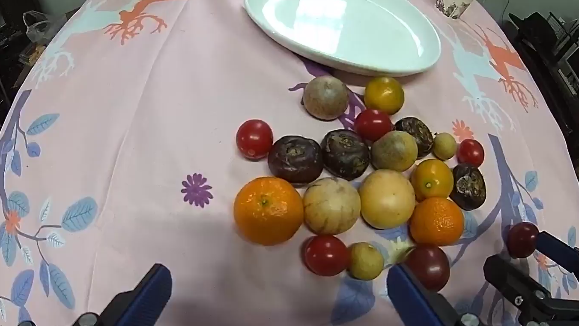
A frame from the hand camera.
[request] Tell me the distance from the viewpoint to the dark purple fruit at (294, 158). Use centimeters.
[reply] approx. 19.1 cm
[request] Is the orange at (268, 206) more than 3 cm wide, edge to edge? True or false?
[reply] true
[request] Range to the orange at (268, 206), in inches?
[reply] approx. 6.3 in
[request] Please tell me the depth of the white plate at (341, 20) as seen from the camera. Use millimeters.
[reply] approx. 286 mm
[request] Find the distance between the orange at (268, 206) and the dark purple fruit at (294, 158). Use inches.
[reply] approx. 1.9 in
